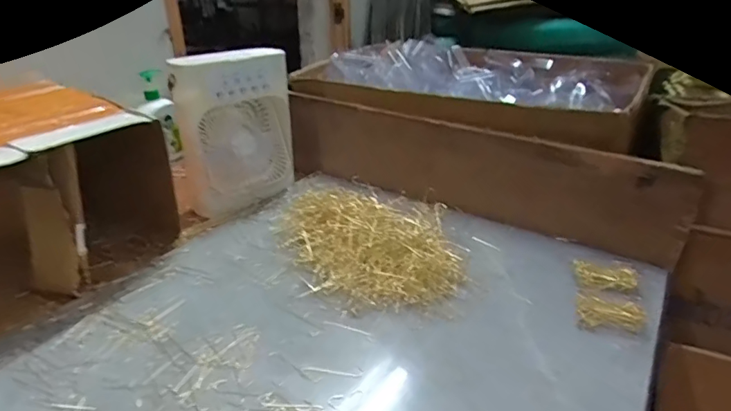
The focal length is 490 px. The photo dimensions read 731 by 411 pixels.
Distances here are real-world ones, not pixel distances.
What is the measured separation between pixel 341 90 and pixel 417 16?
0.926 m

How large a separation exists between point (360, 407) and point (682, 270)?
533 mm

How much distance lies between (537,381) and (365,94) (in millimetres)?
621

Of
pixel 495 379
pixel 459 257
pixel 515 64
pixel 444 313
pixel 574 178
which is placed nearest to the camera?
pixel 495 379

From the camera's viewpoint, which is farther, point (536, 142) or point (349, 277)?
point (536, 142)

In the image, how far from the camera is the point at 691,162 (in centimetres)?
63.7

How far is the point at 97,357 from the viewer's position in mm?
509

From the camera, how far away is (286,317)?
0.574 metres

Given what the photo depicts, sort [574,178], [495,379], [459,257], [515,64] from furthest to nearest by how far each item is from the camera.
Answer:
[515,64]
[574,178]
[459,257]
[495,379]

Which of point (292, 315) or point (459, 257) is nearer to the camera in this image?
point (292, 315)

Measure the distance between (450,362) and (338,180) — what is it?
19.59 inches

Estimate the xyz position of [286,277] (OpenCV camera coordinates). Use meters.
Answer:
(-0.105, 0.095, 0.643)

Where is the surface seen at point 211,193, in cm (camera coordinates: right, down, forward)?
(-25.7, -2.0, 81.2)

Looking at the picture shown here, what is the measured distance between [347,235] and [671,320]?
18.78 inches

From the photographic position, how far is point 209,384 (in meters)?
0.479

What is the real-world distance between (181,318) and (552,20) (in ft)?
3.647

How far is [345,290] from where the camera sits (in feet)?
1.988

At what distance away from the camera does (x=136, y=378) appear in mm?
483

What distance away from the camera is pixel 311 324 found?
0.563 meters

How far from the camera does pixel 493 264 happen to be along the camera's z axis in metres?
0.704

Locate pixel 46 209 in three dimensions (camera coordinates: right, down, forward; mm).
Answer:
(-373, 5, 567)

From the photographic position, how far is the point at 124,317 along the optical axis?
1.869 ft

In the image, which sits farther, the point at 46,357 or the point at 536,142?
the point at 536,142
